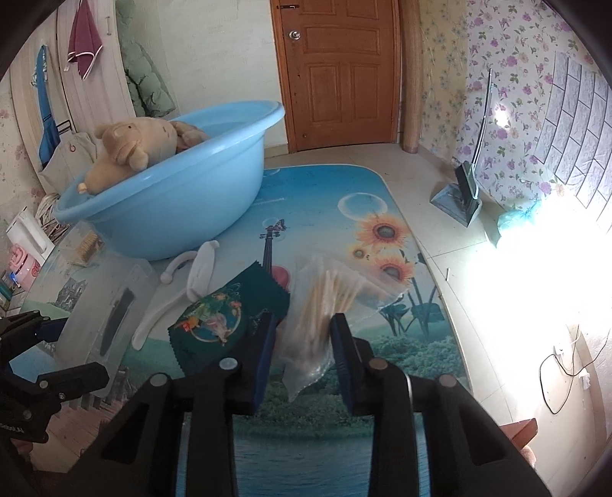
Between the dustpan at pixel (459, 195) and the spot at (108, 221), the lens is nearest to the spot at (108, 221).
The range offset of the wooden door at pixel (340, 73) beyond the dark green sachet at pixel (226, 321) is 1.056 meters.
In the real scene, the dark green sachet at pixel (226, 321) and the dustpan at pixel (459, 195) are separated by 1.334 meters, point to point.
